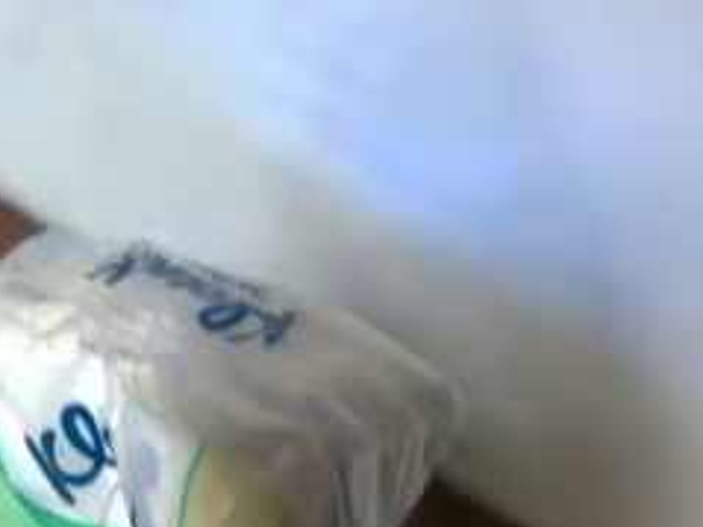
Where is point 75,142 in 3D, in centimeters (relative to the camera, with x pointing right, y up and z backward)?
(-11.3, 4.9, -38.0)

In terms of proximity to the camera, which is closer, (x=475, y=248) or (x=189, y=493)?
(x=189, y=493)

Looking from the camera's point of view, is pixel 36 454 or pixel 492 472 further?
pixel 492 472

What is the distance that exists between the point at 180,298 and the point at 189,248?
29.8 cm

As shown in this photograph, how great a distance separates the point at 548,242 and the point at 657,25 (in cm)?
8.0

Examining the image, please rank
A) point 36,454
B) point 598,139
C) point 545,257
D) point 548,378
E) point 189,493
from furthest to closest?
1. point 548,378
2. point 545,257
3. point 598,139
4. point 36,454
5. point 189,493

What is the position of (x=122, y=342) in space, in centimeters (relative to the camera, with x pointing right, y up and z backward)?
(-2.2, -0.8, -9.1)

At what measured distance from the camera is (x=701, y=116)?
0.258 m

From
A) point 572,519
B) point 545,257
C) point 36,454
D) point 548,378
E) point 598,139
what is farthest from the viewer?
point 572,519

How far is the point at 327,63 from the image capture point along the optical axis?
299 mm

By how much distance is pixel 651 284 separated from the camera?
30.1 centimetres

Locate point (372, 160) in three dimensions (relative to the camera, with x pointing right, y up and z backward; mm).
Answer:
(6, 34, -317)

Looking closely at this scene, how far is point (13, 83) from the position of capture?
373 mm

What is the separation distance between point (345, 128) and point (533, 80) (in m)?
0.066

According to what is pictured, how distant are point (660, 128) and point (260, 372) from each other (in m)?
0.204

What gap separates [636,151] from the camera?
27.2cm

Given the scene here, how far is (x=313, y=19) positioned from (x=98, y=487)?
0.713 feet

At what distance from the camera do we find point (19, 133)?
393mm

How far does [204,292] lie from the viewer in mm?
98

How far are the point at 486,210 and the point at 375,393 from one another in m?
0.224

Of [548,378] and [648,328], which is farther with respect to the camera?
[548,378]

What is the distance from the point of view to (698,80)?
0.252 metres

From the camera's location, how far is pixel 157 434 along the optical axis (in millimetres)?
80
